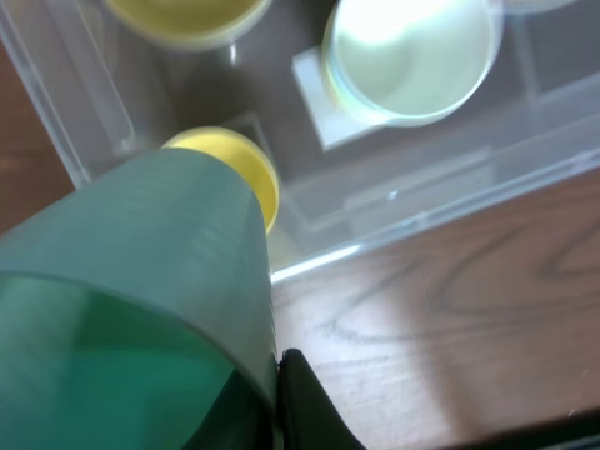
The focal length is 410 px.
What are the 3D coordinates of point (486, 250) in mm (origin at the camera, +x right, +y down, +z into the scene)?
(159, 22, 361)

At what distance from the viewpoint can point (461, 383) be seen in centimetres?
39.2

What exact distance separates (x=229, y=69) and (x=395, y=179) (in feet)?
0.519

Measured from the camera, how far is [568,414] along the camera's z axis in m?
0.411

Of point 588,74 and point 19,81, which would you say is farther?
point 588,74

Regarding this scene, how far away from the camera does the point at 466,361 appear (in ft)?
1.268

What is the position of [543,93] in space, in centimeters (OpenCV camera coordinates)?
(18.8, -10.2, 33.0)

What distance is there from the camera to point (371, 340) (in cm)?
37.4

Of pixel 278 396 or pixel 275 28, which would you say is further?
pixel 275 28

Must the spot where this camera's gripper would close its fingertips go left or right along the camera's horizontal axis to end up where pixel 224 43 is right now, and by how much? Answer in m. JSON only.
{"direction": "left", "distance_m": 0.048}

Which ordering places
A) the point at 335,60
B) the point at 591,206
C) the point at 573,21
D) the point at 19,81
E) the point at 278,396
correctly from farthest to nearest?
the point at 591,206
the point at 573,21
the point at 19,81
the point at 335,60
the point at 278,396

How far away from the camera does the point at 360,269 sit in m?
0.356

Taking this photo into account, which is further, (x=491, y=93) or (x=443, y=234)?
(x=443, y=234)

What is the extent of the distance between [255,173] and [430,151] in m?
0.172

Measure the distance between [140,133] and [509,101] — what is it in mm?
291

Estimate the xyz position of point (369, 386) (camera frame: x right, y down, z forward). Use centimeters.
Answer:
(6.4, 15.2, 38.6)

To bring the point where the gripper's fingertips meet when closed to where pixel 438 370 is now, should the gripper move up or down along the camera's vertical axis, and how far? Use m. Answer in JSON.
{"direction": "down", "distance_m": 0.101}

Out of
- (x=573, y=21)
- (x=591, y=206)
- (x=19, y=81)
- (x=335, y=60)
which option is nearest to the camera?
(x=335, y=60)

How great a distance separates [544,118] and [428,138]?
0.301ft

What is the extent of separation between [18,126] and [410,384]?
0.408 metres

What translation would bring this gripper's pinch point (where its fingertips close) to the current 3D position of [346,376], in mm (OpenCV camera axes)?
(52, 107, 287)

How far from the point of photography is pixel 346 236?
1.141 ft

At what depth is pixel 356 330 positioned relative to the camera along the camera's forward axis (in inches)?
14.60

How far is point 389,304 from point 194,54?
263 mm

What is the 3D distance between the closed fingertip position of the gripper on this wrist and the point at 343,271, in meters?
0.265

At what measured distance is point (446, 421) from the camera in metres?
0.402

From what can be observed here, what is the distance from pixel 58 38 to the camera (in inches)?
8.46
